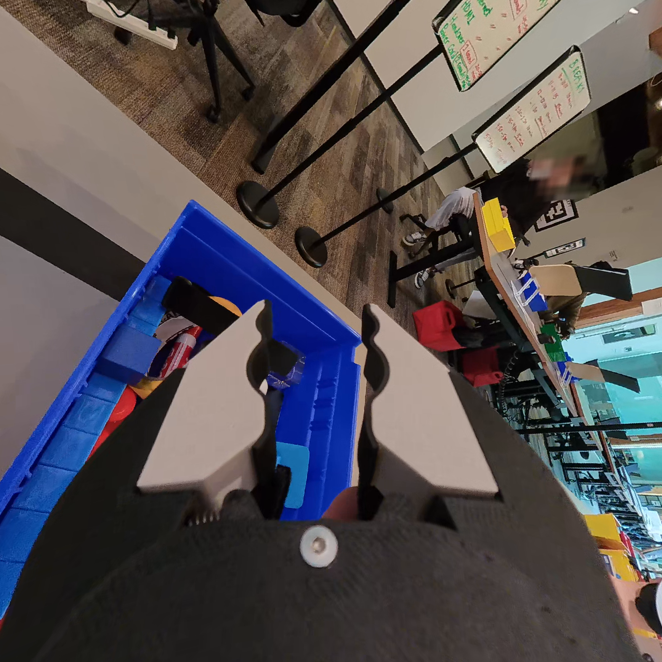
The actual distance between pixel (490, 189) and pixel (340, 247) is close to 1.5 m.
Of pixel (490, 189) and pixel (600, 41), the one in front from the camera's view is pixel (490, 189).
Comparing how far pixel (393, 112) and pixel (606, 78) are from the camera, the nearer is pixel (393, 112).
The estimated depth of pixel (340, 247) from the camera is 2.0 m.
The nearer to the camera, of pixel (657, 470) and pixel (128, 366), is pixel (128, 366).
